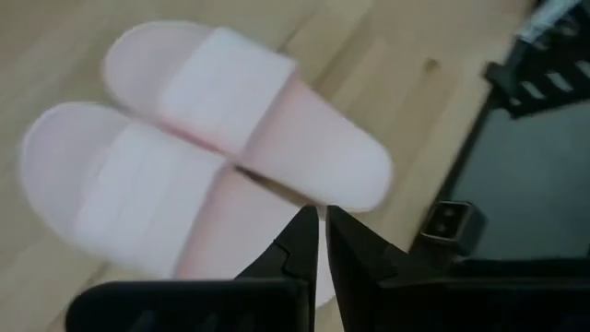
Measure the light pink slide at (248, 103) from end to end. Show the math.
True span ≈ 25.2 cm
Opposite edges: (117, 40), (392, 173)
Apparent span = √((392 - 117)² + (173 - 40)²) = 305 px
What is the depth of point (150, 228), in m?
0.189
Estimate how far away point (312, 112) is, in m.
0.268
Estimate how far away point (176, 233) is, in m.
0.189
